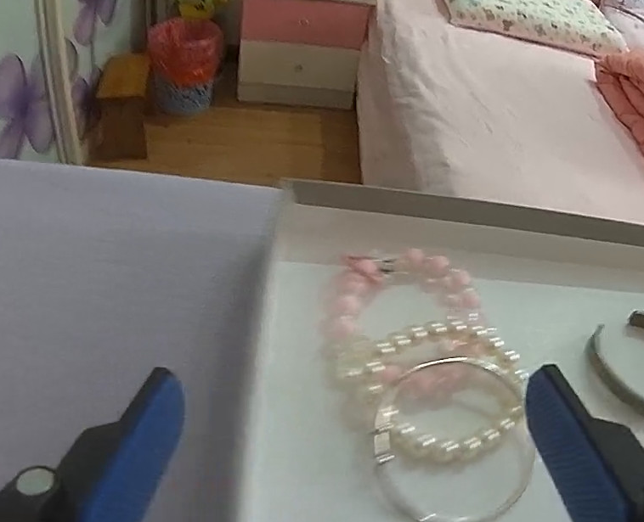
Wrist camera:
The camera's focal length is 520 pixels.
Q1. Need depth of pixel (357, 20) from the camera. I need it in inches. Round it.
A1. I'd estimate 65 inches.

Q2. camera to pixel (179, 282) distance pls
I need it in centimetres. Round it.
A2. I'd say 25 centimetres.

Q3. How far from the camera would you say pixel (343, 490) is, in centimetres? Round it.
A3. Roughly 18 centimetres from the viewpoint.

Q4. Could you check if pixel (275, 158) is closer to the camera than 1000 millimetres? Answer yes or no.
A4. No

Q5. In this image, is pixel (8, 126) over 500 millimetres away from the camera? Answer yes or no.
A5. Yes

